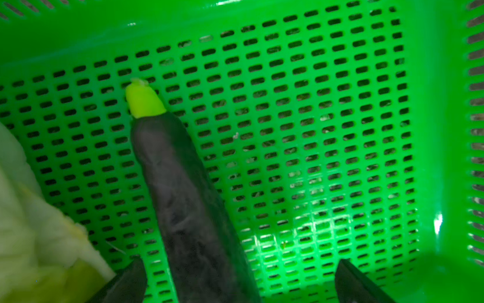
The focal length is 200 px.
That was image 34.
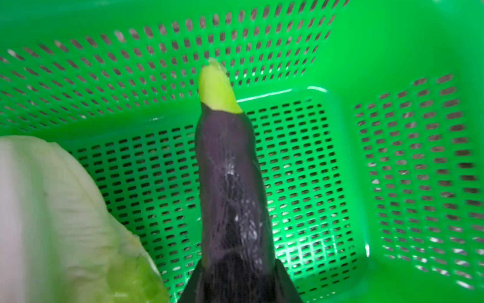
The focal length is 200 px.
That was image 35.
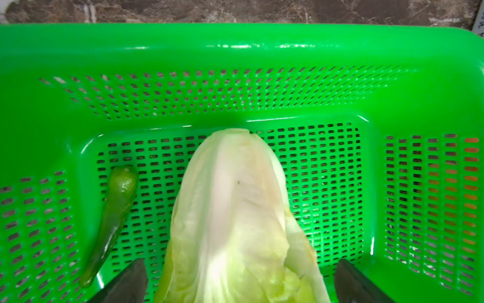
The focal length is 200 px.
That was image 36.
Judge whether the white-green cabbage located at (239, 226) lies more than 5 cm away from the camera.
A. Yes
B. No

A. Yes

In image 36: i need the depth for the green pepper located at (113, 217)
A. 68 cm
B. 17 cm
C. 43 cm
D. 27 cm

B. 17 cm

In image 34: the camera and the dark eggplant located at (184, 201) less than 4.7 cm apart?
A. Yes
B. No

B. No

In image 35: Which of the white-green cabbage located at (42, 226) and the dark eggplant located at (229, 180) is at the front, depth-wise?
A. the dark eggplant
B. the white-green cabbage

A. the dark eggplant

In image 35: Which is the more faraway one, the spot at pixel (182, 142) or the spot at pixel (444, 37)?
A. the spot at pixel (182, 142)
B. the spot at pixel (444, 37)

A. the spot at pixel (182, 142)

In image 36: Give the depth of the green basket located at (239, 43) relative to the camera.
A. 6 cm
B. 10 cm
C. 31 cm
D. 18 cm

B. 10 cm

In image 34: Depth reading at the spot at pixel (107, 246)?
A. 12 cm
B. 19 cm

A. 12 cm

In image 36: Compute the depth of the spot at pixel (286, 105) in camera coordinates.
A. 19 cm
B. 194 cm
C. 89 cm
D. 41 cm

A. 19 cm

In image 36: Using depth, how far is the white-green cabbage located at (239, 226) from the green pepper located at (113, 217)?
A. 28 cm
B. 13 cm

B. 13 cm

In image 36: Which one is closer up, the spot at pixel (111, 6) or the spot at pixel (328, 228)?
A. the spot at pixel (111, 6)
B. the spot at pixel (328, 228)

A. the spot at pixel (111, 6)

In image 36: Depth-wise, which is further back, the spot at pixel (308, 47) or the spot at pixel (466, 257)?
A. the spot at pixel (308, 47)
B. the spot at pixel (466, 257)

B. the spot at pixel (466, 257)

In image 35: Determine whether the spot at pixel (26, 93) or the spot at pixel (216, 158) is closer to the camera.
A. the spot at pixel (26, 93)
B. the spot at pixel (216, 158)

B. the spot at pixel (216, 158)

